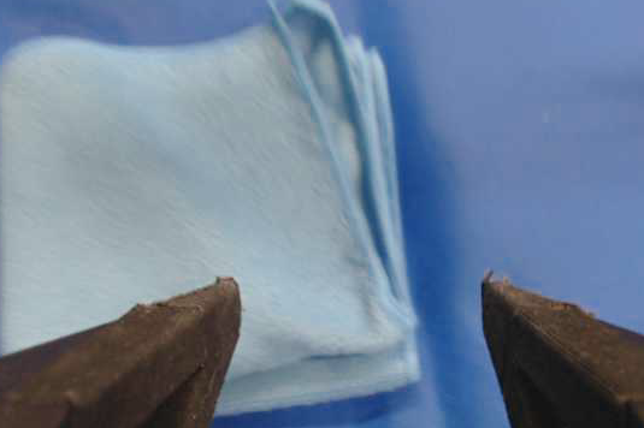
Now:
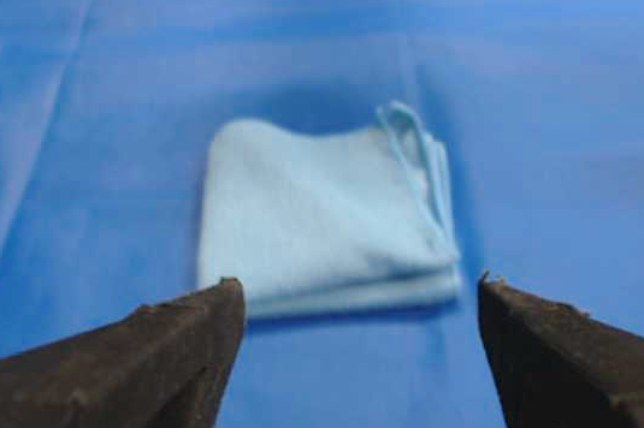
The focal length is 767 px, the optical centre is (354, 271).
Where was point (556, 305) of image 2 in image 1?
on the gripper
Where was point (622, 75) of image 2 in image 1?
out of view
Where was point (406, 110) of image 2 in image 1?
[313, 3]
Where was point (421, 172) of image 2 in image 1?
[348, 128]
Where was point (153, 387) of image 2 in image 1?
on the gripper
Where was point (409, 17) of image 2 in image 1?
out of view
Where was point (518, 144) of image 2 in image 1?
[504, 47]
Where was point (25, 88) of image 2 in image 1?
out of view
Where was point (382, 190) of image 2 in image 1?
[285, 174]
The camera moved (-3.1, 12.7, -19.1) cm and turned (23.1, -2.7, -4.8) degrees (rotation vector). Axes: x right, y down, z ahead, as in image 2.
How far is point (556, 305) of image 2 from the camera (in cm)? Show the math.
Match in image 1: it moves with the camera, so can't triangulate
Depth ≈ 13.9 cm
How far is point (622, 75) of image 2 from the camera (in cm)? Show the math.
Match in image 1: out of view, so can't triangulate
Depth ≈ 56.0 cm
